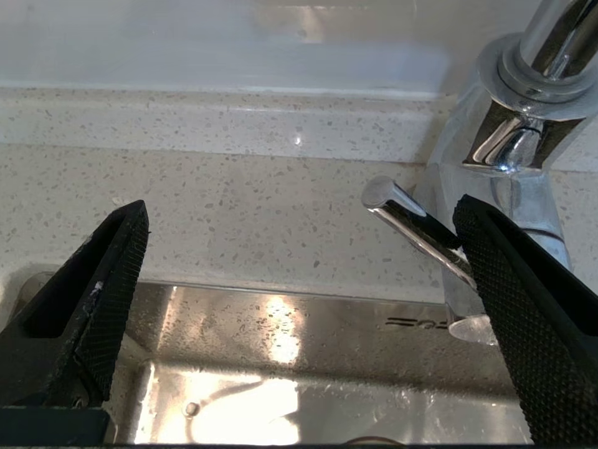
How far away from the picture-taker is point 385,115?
0.24 m

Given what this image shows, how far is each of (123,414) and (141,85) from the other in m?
0.31

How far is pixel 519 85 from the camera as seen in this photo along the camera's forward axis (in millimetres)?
142

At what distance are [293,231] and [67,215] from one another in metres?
0.14

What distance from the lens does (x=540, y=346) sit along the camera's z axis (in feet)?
0.27

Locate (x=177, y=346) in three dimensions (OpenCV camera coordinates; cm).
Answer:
(-10.8, 10.7, 34.8)

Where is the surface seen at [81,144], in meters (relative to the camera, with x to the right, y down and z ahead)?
(-0.150, -0.055, 0.267)

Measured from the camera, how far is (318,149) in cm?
26.5

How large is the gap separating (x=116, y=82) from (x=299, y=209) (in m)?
0.13

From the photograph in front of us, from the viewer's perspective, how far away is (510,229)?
102mm

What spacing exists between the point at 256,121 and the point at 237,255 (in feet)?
0.27

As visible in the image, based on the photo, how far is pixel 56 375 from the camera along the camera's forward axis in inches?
2.53

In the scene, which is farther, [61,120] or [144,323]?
[144,323]

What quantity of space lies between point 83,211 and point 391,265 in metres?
0.19

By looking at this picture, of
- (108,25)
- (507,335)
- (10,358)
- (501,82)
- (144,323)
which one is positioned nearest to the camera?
(10,358)

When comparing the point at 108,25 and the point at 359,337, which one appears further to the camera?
the point at 359,337

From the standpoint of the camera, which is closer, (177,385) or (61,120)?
(61,120)

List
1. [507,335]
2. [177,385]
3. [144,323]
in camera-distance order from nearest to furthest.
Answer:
1. [507,335]
2. [144,323]
3. [177,385]

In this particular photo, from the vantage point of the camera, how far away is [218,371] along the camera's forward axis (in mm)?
396

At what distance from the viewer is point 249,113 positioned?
0.24 metres

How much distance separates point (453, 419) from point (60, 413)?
1.344 ft

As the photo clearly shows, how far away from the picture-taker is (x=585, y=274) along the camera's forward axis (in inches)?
9.25

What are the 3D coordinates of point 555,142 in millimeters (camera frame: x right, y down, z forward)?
(89, -29, 148)
